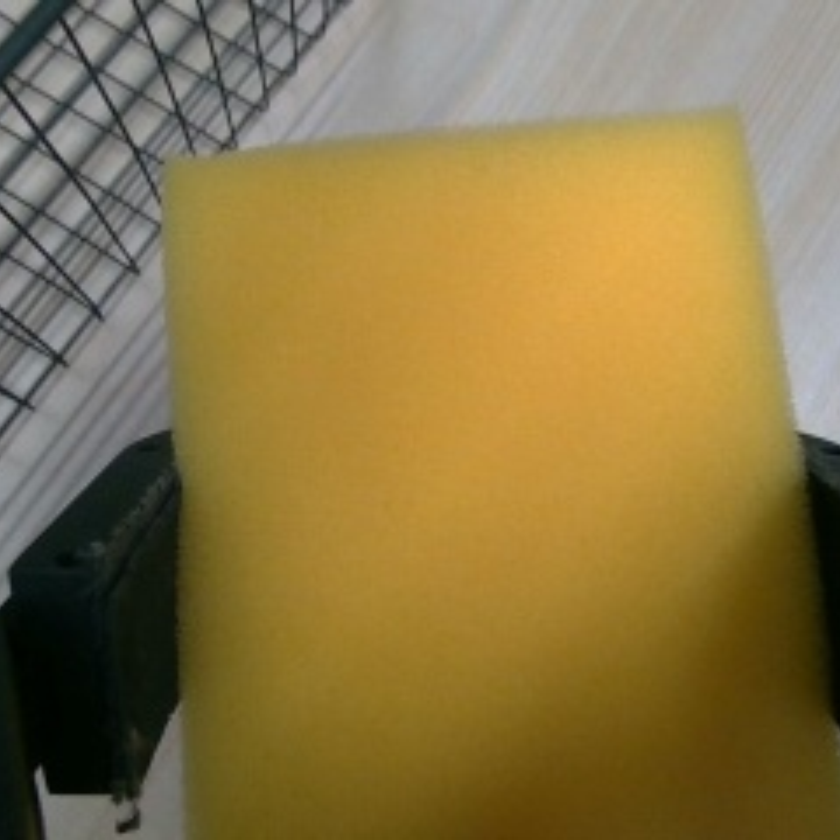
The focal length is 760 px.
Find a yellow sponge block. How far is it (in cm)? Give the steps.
Pixel: (477, 474)
Edge pixels: (184, 504), (803, 474)
Apparent span = √((803 - 184)² + (504 - 474)²) = 620 px
Real span ≈ 6.9 cm
Depth = focal length · real span / apparent span = 760 · 6.9 / 620 = 8.5 cm
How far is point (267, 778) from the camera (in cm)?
7.8
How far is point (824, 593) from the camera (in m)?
0.083
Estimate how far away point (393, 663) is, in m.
0.079
